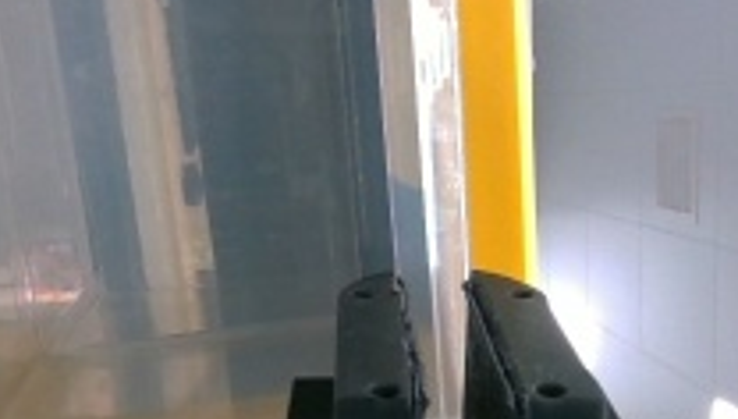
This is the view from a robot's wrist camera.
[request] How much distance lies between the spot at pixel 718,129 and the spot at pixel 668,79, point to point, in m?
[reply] ~0.226 m
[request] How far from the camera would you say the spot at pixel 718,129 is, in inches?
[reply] ~83.8 in
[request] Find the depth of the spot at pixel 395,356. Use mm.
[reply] ~85 mm
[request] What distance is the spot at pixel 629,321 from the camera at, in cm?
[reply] ~260.3 cm
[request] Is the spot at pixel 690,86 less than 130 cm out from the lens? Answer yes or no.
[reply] No
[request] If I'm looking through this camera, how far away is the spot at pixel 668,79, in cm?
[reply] ~226.7 cm
